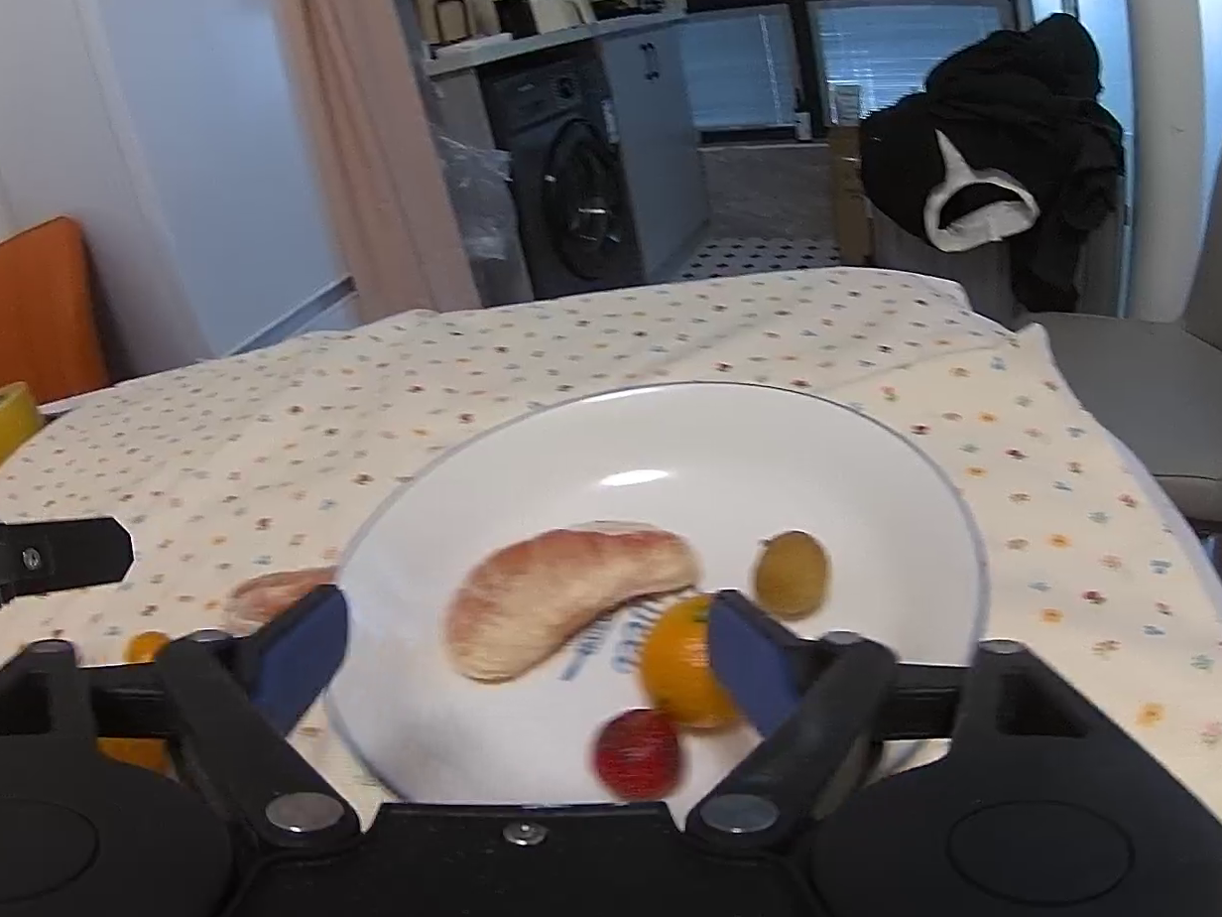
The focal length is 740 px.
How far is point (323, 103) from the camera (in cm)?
114.9
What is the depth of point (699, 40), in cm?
247.9
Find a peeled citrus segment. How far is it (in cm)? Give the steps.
Location: (563, 596)
Opposite edges: (444, 647), (665, 531)
Apparent size = sqrt((665 - 444)^2 + (647 - 531)^2) = 250 px
Actual size ≈ 8.6 cm
Depth = focal length * actual size / apparent size = 740 * 8.6 / 250 = 25.5 cm
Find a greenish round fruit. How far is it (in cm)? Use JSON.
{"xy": [794, 572], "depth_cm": 21.3}
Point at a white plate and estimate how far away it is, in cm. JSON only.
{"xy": [881, 453], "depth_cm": 23.8}
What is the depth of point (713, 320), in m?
0.443
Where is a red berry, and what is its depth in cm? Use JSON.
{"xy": [638, 752], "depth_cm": 17.7}
